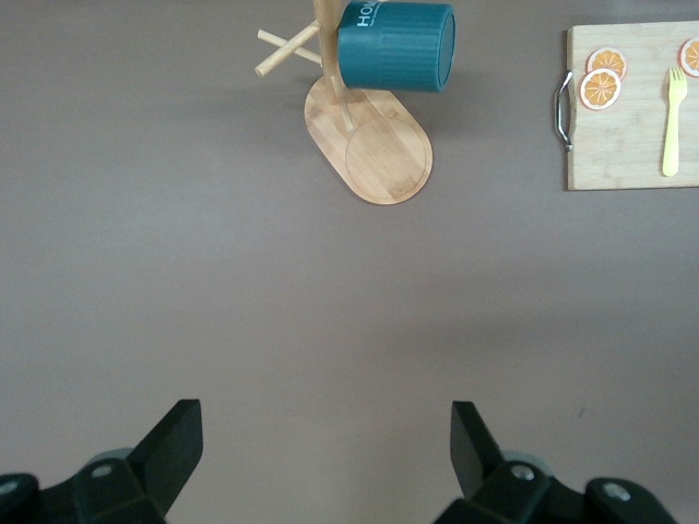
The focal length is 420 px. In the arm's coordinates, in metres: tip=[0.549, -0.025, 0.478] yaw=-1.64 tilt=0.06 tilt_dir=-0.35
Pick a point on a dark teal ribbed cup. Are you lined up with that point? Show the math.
Dark teal ribbed cup: at (395, 45)
Spot straight below the gripper: (341, 298)
Error right in the picture ~ 0.059 m
Error up in the picture ~ 0.260 m
Picture right, in the arm's axes = (cos(yaw), sin(yaw)) = (cos(-1.64), sin(-1.64)) = (-0.069, -0.998)
Picture up, in the arm's axes = (-sin(yaw), cos(yaw)) = (0.998, -0.069)
Move = error right * picture right + error up * picture up = 0.059 * (-0.069, -0.998) + 0.260 * (0.998, -0.069) = (0.255, -0.077) m
Target = tip + move = (0.549, -0.025) + (0.255, -0.077) = (0.804, -0.102) m
Distance to move = sqrt(0.255**2 + (-0.077)**2) = 0.266 m
Lined up (within 0.02 m)? 0.266 >= 0.02, so no
